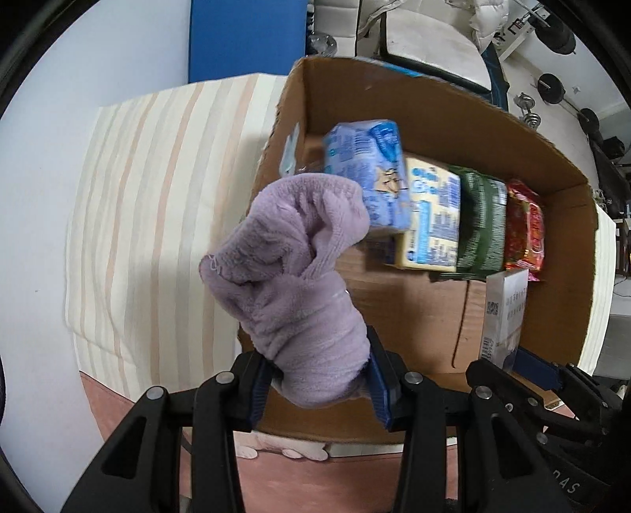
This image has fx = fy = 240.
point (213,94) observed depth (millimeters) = 206
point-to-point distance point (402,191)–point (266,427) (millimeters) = 177
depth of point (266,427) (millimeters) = 117
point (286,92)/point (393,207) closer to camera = point (286,92)
